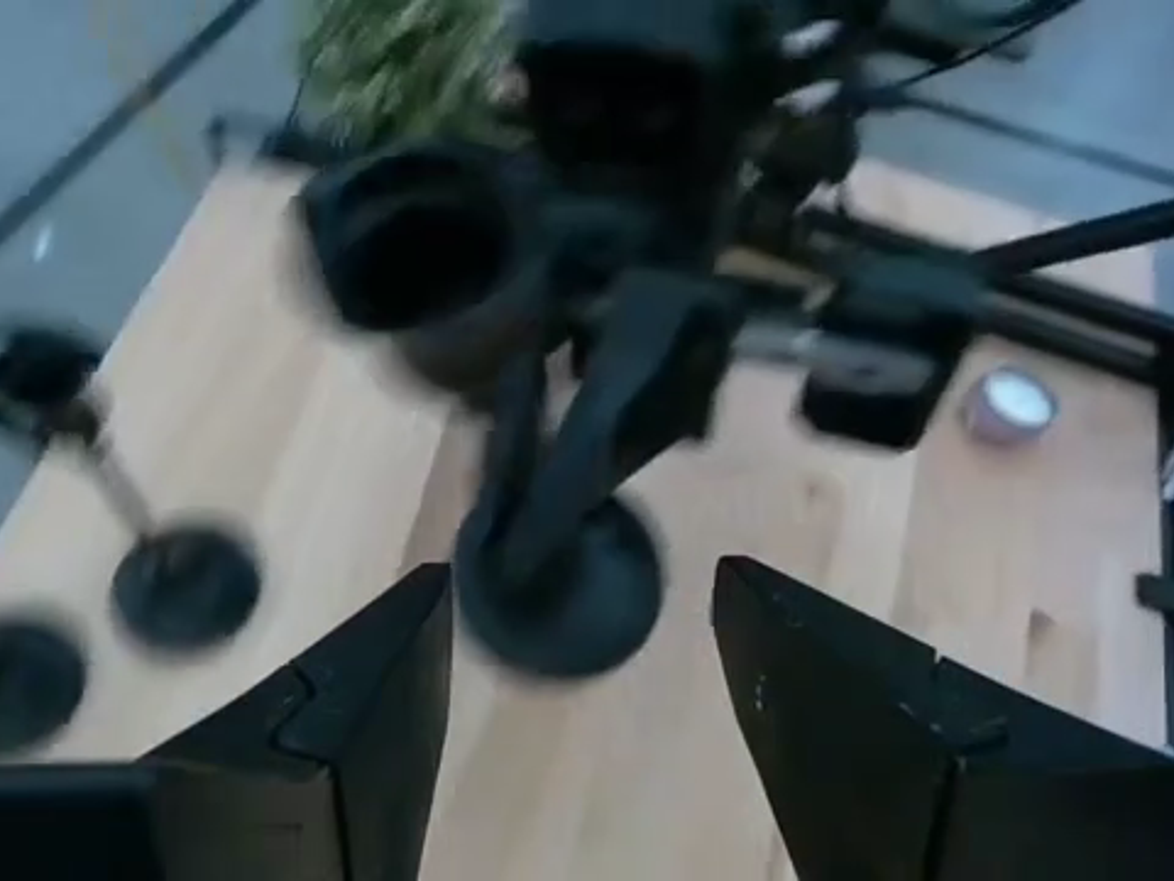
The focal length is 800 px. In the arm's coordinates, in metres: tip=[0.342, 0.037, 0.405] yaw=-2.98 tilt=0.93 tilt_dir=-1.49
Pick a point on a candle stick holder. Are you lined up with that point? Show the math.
Candle stick holder: at (23, 365)
Going straight down, the gripper lands at: (448, 868)
Error right in the picture ~ -0.150 m
Error up in the picture ~ 0.110 m
Picture right, in the arm's axes = (cos(yaw), sin(yaw)) = (cos(-2.98), sin(-2.98)) = (-0.987, -0.161)
Picture up, in the arm's axes = (-sin(yaw), cos(yaw)) = (0.161, -0.987)
Move = error right * picture right + error up * picture up = -0.150 * (-0.987, -0.161) + 0.110 * (0.161, -0.987) = (0.166, -0.084) m
Goal = tip + move = (0.342, 0.037) + (0.166, -0.084) = (0.508, -0.047) m
Distance to move = sqrt(0.166**2 + (-0.084)**2) = 0.186 m
Lined up (within 0.02 m)? 0.186 >= 0.02, so no
